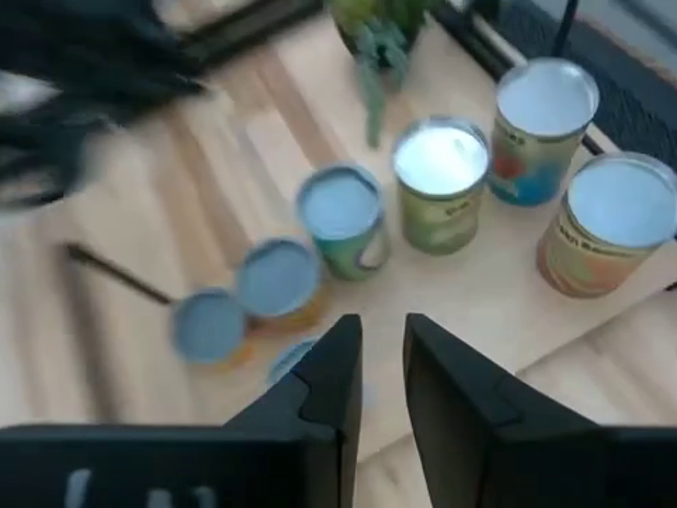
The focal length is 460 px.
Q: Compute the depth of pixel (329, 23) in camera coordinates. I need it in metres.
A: ~0.600 m.
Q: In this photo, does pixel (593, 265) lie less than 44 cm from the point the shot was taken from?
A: Yes.
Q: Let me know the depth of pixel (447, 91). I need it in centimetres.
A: ~52.1 cm.
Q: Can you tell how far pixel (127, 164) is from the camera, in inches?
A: ~22.2 in.
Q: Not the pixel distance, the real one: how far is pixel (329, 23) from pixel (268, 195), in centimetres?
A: ~26.3 cm.
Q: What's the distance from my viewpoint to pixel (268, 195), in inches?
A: ~19.9 in.
